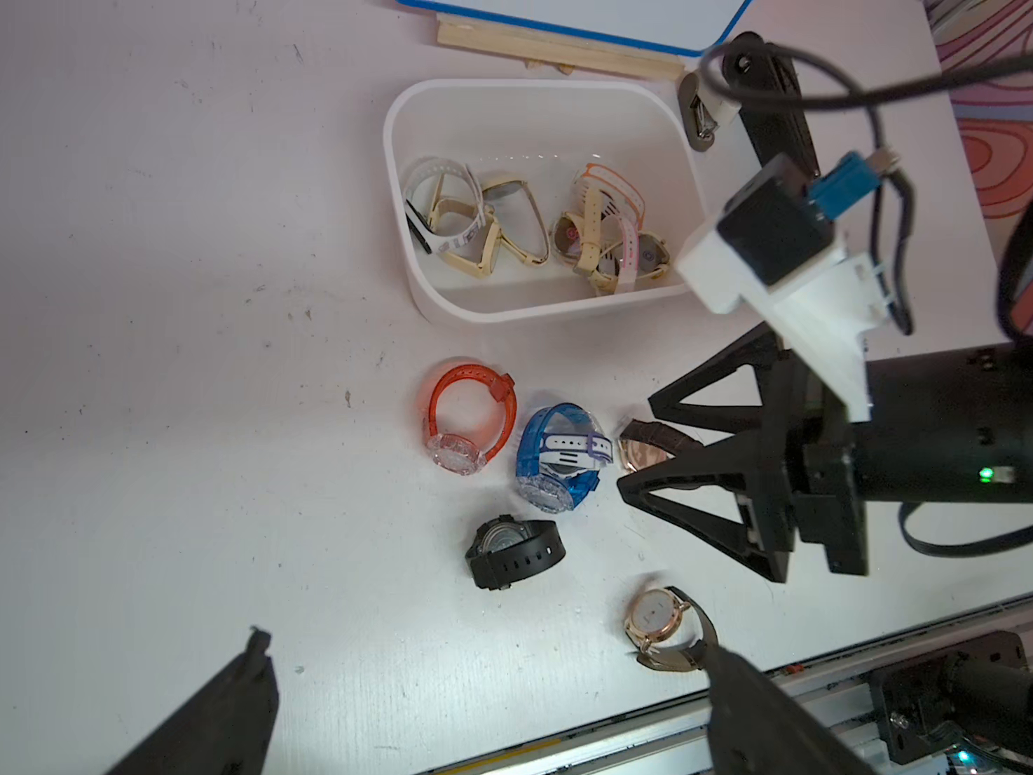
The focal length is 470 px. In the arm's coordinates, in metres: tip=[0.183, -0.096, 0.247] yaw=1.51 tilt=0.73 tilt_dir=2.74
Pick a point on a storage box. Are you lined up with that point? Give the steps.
Storage box: pixel (500, 315)
Where the gripper would land if it went straight down: (384, 570)
Offset right in the picture ≈ 0.064 m
Offset up in the picture ≈ 0.155 m
Picture right, in the arm's axes = (cos(yaw), sin(yaw)) = (cos(1.51), sin(1.51)) = (0.061, 0.998)
Picture up, in the arm's axes = (-sin(yaw), cos(yaw)) = (-0.998, 0.061)
Move = offset right · picture right + offset up · picture up = 0.064 · (0.061, 0.998) + 0.155 · (-0.998, 0.061) = (-0.151, 0.073) m
Goal = tip + move = (0.183, -0.096) + (-0.151, 0.073) = (0.032, -0.023) m
Length of the move = √((-0.151)² + 0.073²) = 0.168 m
Lined up (within 0.02 m)? 0.168 ≥ 0.02, so no
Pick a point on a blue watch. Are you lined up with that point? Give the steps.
Blue watch: pixel (556, 456)
Where the gripper would land if it went straight down: (384, 570)
Offset right in the picture ≈ 0.114 m
Offset up in the picture ≈ 0.072 m
Picture right, in the arm's axes = (cos(yaw), sin(yaw)) = (cos(1.51), sin(1.51)) = (0.061, 0.998)
Picture up, in the arm's axes = (-sin(yaw), cos(yaw)) = (-0.998, 0.061)
Move = offset right · picture right + offset up · picture up = 0.114 · (0.061, 0.998) + 0.072 · (-0.998, 0.061) = (-0.065, 0.118) m
Goal = tip + move = (0.183, -0.096) + (-0.065, 0.118) = (0.118, 0.022) m
Length of the move = √((-0.065)² + 0.118²) = 0.135 m
Lined up (within 0.02 m)? 0.135 ≥ 0.02, so no
